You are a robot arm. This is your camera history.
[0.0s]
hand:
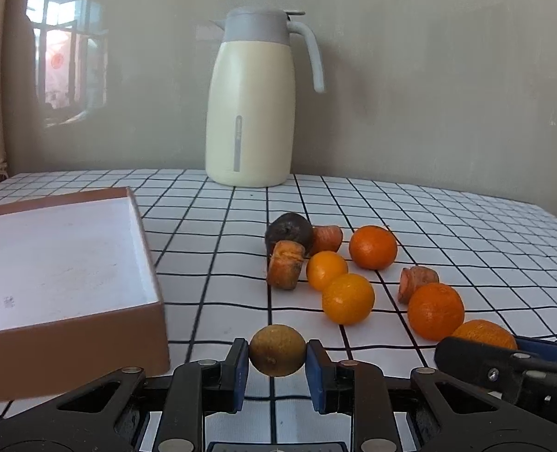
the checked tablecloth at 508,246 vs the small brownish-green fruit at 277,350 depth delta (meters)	0.253
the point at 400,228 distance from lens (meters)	0.401
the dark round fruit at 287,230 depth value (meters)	0.295
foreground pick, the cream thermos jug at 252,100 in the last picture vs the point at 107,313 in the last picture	point at 107,313 in the last picture
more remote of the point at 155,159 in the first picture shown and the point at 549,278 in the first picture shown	point at 155,159 in the first picture shown
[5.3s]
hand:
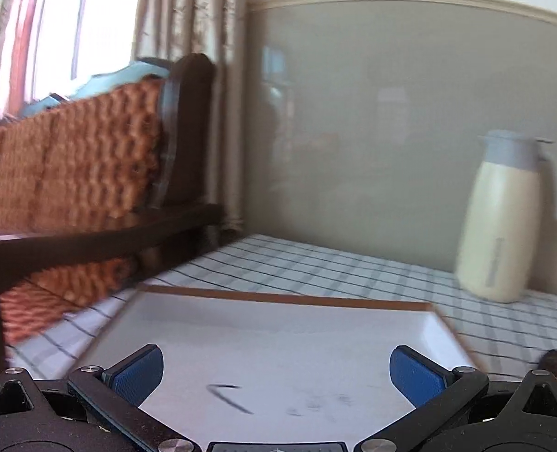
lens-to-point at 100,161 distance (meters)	0.708
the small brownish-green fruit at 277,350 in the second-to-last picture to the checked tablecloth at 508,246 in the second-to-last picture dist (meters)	0.397
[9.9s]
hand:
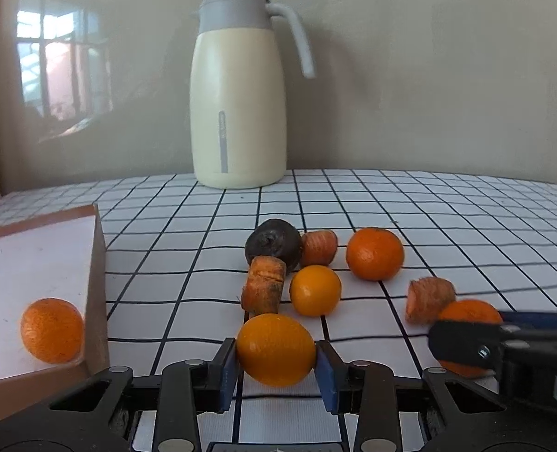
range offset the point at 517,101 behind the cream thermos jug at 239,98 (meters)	0.120
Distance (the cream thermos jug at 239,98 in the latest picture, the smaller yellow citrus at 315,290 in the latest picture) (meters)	0.301
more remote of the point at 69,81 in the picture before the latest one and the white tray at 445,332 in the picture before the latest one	point at 69,81 in the picture before the latest one
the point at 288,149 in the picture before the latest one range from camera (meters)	0.742
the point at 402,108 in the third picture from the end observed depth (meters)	0.601
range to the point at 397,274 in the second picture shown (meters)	0.569
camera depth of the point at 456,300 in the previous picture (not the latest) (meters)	0.473
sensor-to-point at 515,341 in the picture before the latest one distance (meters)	0.353
